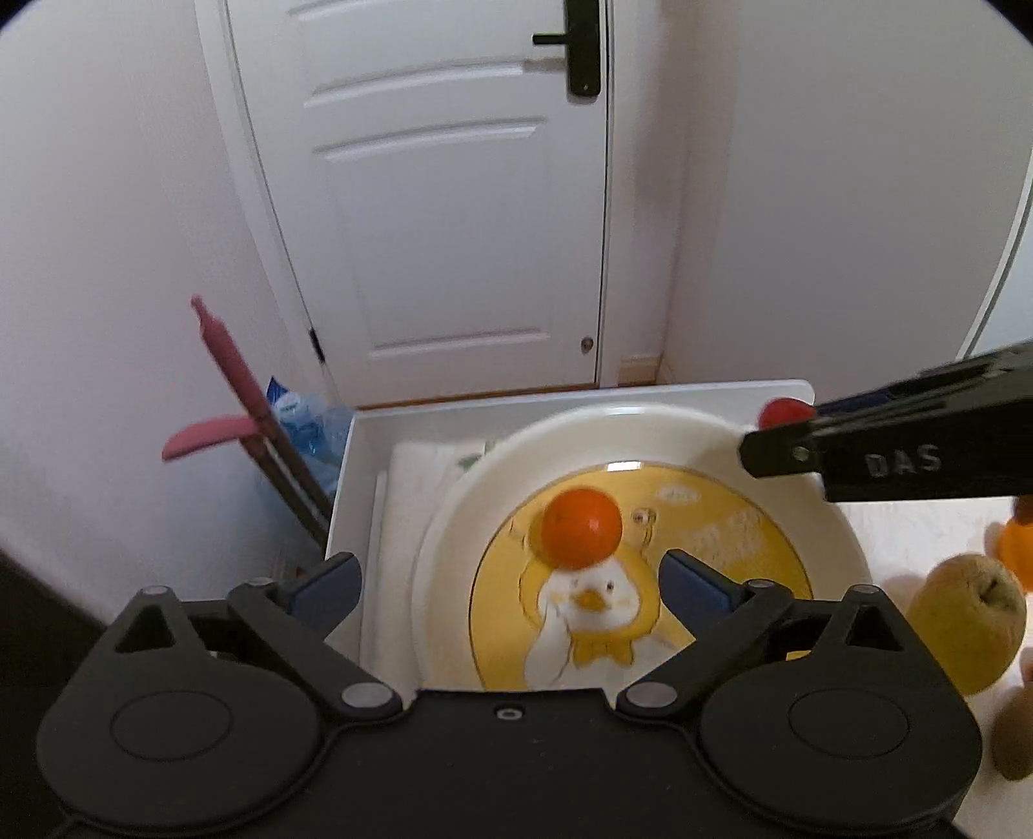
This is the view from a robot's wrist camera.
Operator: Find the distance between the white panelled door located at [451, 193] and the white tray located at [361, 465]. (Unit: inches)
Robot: Best guess: 36.0 in.
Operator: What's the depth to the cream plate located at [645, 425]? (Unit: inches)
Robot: It's about 9.5 in away.
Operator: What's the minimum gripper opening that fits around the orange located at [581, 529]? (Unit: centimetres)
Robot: Best guess: 3.6 cm.
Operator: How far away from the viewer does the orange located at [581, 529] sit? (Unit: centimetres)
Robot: The depth is 19.5 cm.
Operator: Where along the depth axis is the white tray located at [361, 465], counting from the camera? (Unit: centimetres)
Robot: 23.3 cm or so.
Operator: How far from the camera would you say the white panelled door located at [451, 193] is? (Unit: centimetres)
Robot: About 95.0 cm from the camera.
